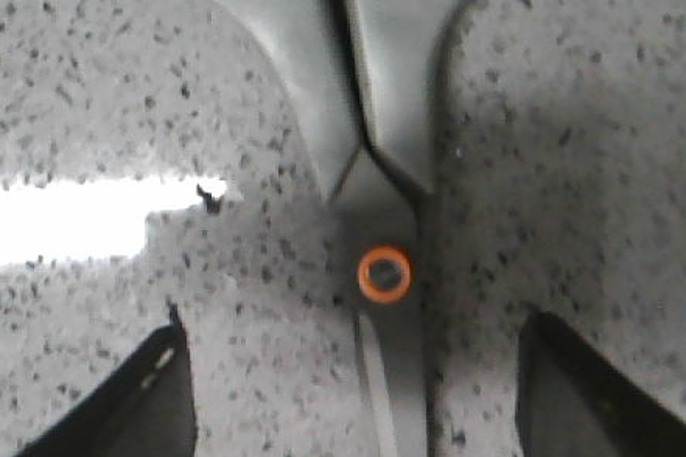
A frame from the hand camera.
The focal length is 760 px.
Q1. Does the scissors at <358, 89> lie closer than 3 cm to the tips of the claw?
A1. nope

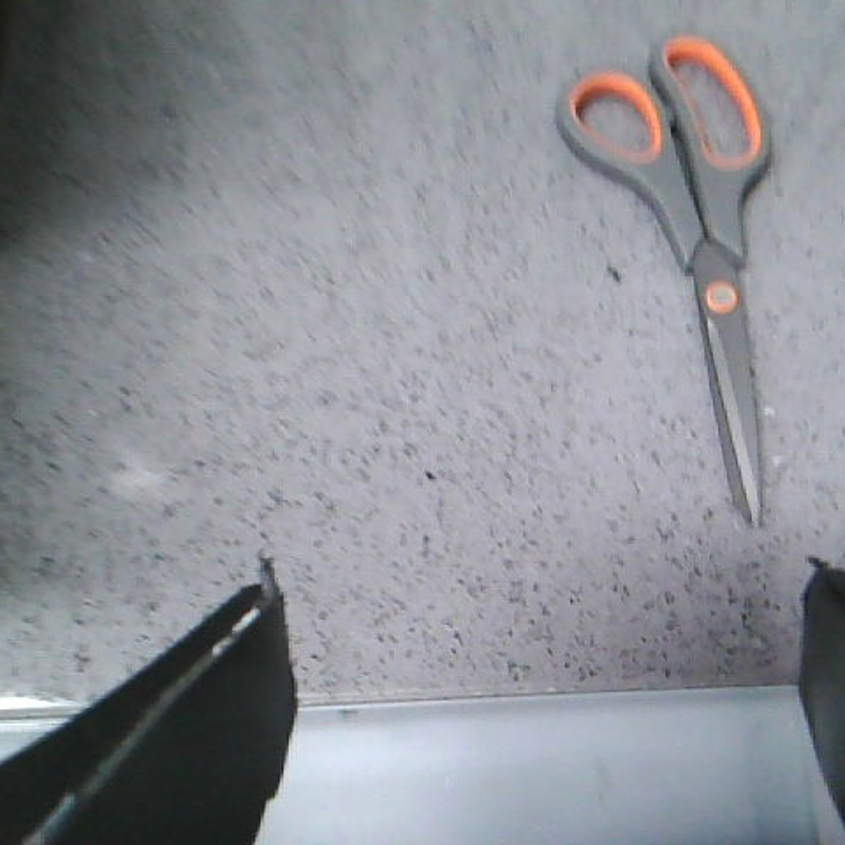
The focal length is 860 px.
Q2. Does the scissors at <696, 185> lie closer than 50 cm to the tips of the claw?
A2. yep

